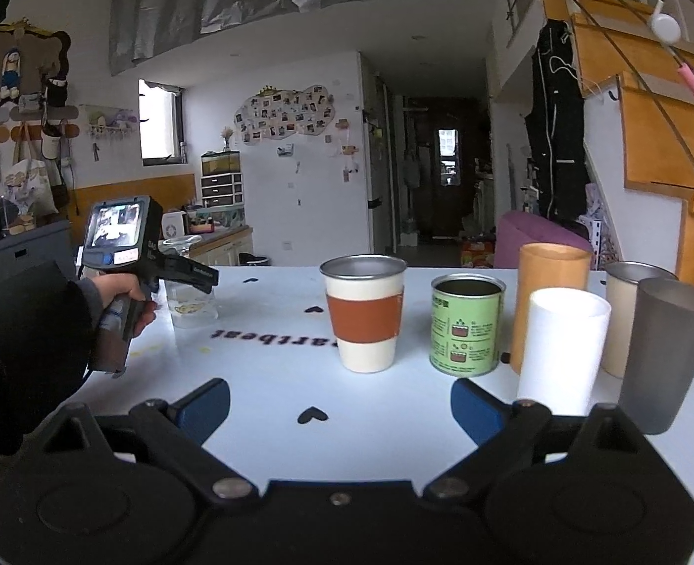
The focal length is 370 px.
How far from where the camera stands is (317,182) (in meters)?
2.768

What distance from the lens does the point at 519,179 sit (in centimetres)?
219.6

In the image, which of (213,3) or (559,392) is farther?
(213,3)

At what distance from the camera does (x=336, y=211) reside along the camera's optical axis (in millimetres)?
2802

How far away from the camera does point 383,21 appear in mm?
1821

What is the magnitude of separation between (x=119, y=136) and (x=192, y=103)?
905 mm

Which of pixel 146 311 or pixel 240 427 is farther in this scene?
pixel 146 311

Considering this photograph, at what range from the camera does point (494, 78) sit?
207.3 centimetres

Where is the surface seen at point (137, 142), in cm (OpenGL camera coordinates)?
(-155.1, 105.1, -229.0)

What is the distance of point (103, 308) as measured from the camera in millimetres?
247

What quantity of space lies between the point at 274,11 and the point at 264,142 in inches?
49.92

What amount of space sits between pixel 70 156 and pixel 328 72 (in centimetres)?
193.5

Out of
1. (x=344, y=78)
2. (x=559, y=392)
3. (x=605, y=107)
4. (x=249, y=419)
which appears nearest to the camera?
(x=559, y=392)

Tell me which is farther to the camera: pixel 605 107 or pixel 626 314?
pixel 605 107

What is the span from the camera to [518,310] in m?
0.300

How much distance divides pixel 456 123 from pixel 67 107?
3.948 metres

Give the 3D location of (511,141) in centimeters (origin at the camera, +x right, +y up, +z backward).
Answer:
(112.6, 96.8, -222.1)

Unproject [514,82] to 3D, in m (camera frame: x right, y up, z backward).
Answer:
(0.883, 1.057, -1.596)

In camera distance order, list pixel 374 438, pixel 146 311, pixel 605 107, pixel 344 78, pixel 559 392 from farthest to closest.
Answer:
pixel 344 78 > pixel 605 107 > pixel 146 311 > pixel 374 438 > pixel 559 392

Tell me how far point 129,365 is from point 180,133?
10.193 feet

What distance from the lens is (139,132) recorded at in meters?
2.289

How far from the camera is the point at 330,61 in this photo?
8.073 feet

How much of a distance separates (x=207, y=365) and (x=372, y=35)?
244.5cm
